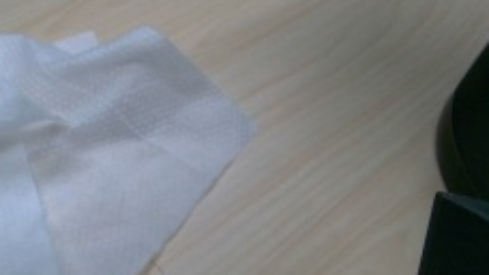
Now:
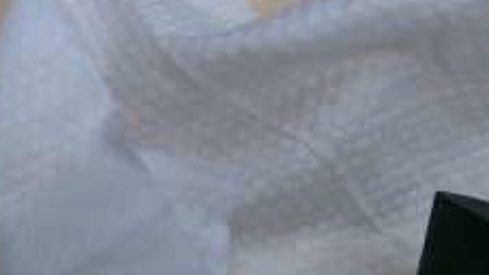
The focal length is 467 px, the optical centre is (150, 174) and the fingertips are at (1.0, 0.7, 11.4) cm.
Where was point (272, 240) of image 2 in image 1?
[91, 144]
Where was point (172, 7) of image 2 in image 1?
[53, 52]
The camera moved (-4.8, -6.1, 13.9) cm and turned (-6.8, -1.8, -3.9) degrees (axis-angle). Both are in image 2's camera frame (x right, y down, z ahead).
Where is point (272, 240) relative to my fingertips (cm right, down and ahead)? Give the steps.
In image 1: (91, 144)
Lens distortion: small
With the camera's turn undone = (91, 144) rotated by (6.8, 1.8, 3.9) degrees = (109, 84)
Shift in x = 109 - 272 = -163 px
Pixels from centre = 109 - 150 = -41 px
Depth = (focal length × move right - pixels from centre × move ahead) / shift = (467 × (-4.8) - (-41) × 13.9) / (-163) = (-2241.6 - (-569.9)) / (-163) = -1671.7 / (-163) = 10.3 cm
Right of the camera = (x - centre x) × depth / focal length = (272 - 150) × 10.3 / 467 = 2.7 cm
Down from the camera = (y - centre y) × depth / focal length = (240 - 174) × 10.3 / 467 = 1.5 cm
From the fingertips = (right, down, depth) - fingertips = (2.7, 1.5, 10.3) - (1.0, 0.7, 11.4) = (1.7, 0.8, -1.1) cm
Would closing now pinch that exact spot? yes
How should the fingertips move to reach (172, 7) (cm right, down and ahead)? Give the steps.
In image 1: (53, 52)
Lens distortion: small
With the camera's turn undone = (53, 52) rotated by (6.8, 1.8, 3.9) degrees = (75, -15)
Shift in x = 75 - 172 = -97 px
Pixels from centre = 75 - 150 = -75 px
Depth = (focal length × move right - pixels from centre × move ahead) / shift = (467 × (-4.8) - (-75) × 13.9) / (-97) = (-2241.6 - (-1042.5)) / (-97) = -1199.1 / (-97) = 12.4 cm
Right of the camera = (x - centre x) × depth / focal length = (172 - 150) × 12.4 / 467 = 0.6 cm
Down from the camera = (y - centre y) × depth / focal length = (7 - 174) × 12.4 / 467 = -4.4 cm
From the fingertips = (right, down, depth) - fingertips = (0.6, -4.4, 12.4) - (1.0, 0.7, 11.4) = (-0.4, -5.1, 1.0) cm
Would closing now pinch that exact spot? no
